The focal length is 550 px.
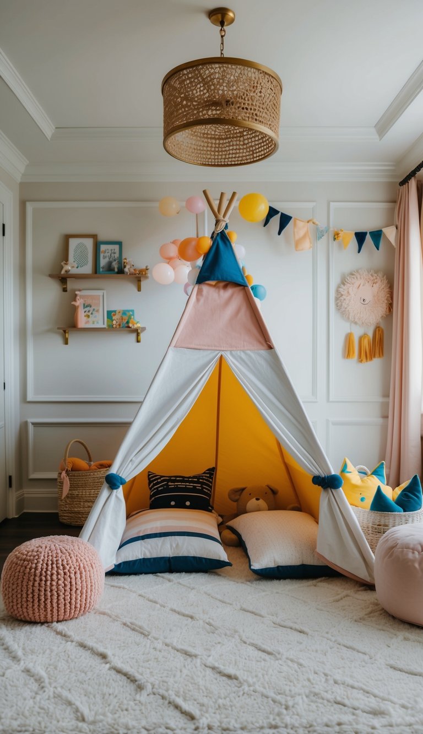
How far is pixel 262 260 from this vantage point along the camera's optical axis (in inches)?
162

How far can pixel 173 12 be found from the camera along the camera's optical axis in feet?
8.08

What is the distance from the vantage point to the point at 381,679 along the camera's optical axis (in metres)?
1.77

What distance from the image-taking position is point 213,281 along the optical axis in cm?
287

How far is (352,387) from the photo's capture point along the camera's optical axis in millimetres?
4117

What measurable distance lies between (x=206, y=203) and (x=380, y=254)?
4.46ft

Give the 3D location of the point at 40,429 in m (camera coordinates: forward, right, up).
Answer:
(4.11, -1.28, -0.47)

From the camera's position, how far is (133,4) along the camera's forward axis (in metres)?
2.40

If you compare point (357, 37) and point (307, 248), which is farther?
point (307, 248)

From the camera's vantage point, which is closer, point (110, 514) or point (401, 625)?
point (401, 625)

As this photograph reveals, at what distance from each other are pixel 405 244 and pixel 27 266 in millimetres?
2747

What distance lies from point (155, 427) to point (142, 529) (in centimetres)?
55

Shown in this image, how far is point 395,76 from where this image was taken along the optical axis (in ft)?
9.86

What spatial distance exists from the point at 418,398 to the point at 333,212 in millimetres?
1514

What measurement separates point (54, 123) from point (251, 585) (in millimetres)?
3031

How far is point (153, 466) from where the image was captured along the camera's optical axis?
11.8 ft

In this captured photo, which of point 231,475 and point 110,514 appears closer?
point 110,514

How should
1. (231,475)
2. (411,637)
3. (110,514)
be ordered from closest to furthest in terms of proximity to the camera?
1. (411,637)
2. (110,514)
3. (231,475)

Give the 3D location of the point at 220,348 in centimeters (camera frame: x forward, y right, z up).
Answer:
(282, 5, 9)

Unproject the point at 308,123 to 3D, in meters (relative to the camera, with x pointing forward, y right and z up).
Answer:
(3.60, 0.63, 1.59)

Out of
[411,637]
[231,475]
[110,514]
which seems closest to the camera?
[411,637]

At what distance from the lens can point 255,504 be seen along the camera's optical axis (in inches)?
128

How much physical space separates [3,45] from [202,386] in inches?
75.7
